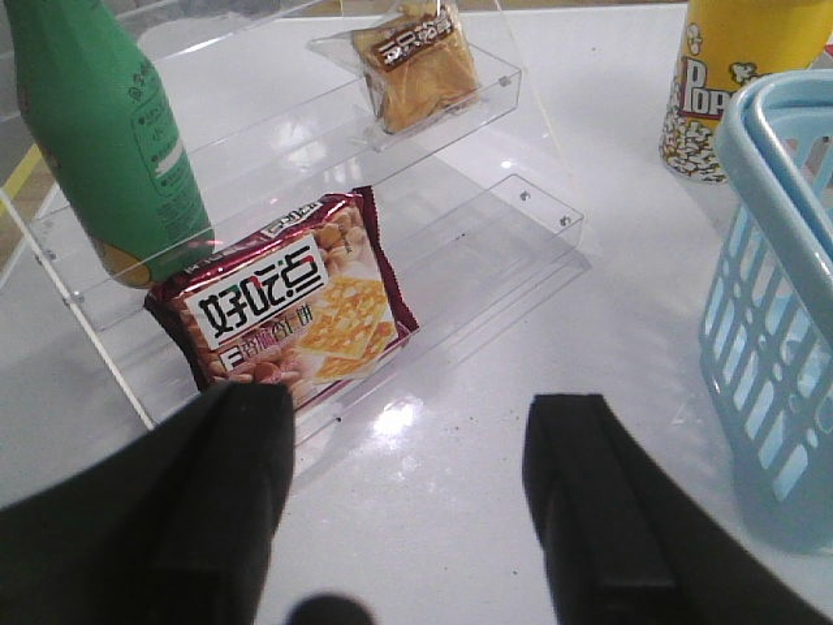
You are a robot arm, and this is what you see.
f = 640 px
I need the width of the maroon cracker packet. Say it as you would aloud.

One hundred thirty-eight millimetres.

Figure out whether the maroon cracker packet or the yellow popcorn cup is nearer the camera.

The maroon cracker packet.

How far would I have to move to get from the yellow popcorn cup seen at (x=736, y=42) to the green bottle seen at (x=94, y=104) in a straight line? Say it as you would aloud.

Four hundred forty-three millimetres.

How far does the camera sit from the green bottle? Say it as you would aloud.

Two hundred ninety-three millimetres.

